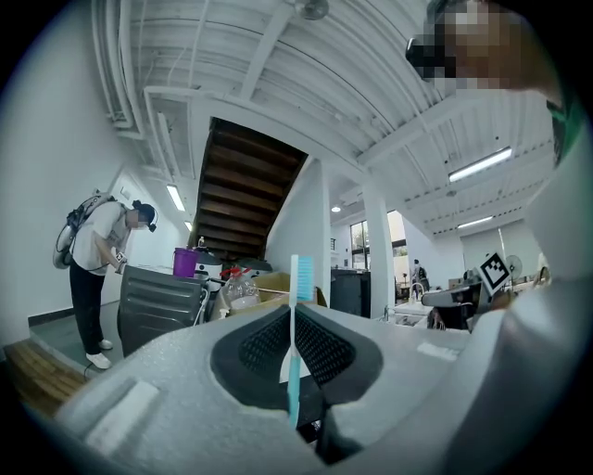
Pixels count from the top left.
Operator: how far away is pixel (198, 308) from the camera in this shot
(in m)
Robot: 0.7
Operator: Please tell me the depth of pixel (407, 190) as seen from the camera. (in m)
Robot: 2.4
Operator: Tell me if pixel (289, 197) is beyond 6 m from the camera. True or false?
Robot: false
Operator: Less than 4.2 m from the camera: is that where pixel (239, 173) is? True or false?
Robot: true
Operator: distance from camera to pixel (326, 187)? (in m)
Robot: 1.6
Operator: Is pixel (397, 298) or pixel (266, 219) the nearer one?
Robot: pixel (266, 219)
Operator: Estimate the distance that separates pixel (397, 298) and pixel (198, 308). (in m)
Robot: 4.8
